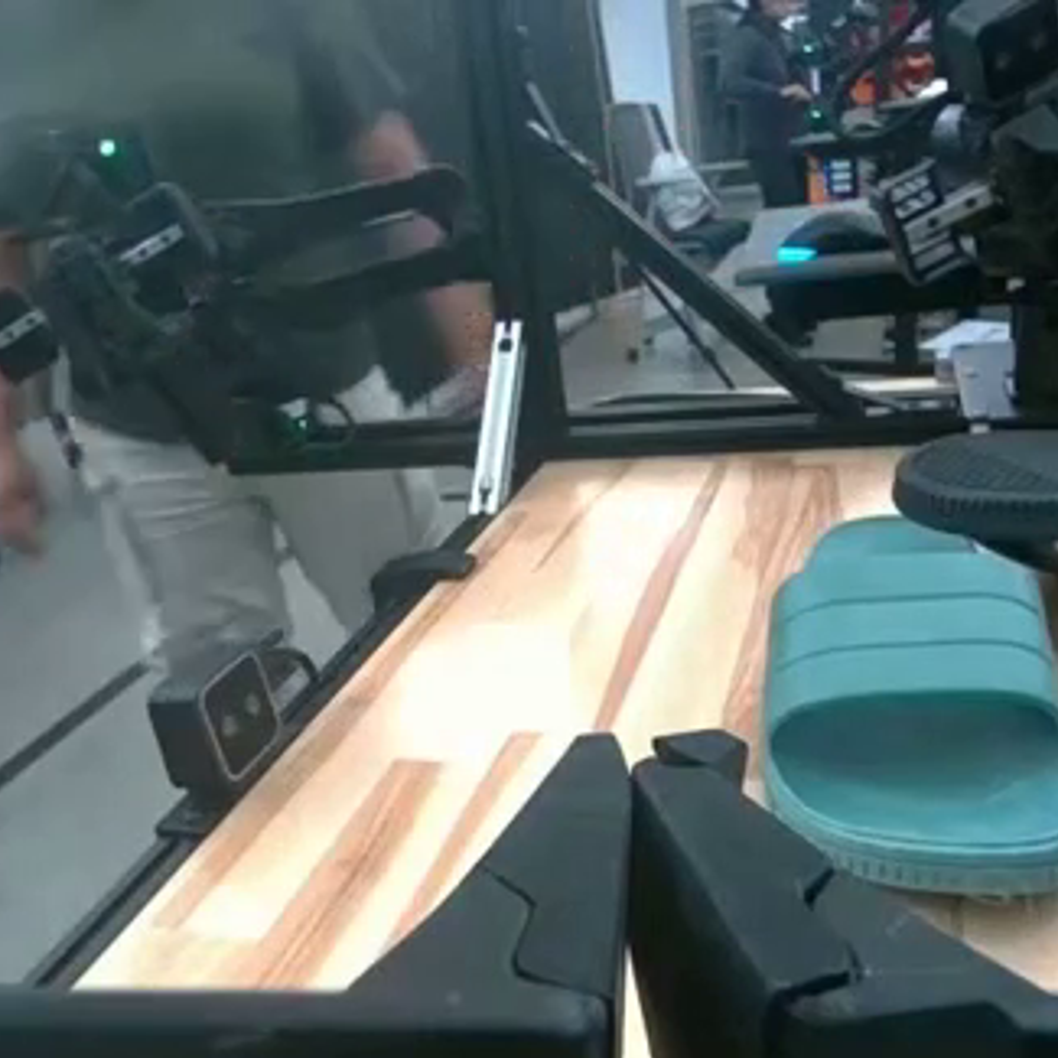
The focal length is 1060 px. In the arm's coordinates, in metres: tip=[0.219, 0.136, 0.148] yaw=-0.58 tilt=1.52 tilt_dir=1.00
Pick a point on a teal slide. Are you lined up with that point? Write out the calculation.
Teal slide: pixel (919, 763)
Spot straight below the gripper: below the picture
Gap right in the picture ≈ 0.103 m
Gap up in the picture ≈ 0.202 m
Picture right, in the arm's axes = (cos(yaw), sin(yaw)) = (cos(-0.58), sin(-0.58)) = (0.836, -0.548)
Picture up, in the arm's axes = (-sin(yaw), cos(yaw)) = (0.548, 0.836)
Move = gap right × picture right + gap up × picture up = 0.103 × (0.836, -0.548) + 0.202 × (0.548, 0.836) = (0.197, 0.112) m
New position = tip + move = (0.219, 0.136) + (0.197, 0.112) = (0.416, 0.248) m
Length of the move = √(0.197² + 0.112²) = 0.227 m
Lined up (within 0.02 m)? 0.227 ≥ 0.02, so no
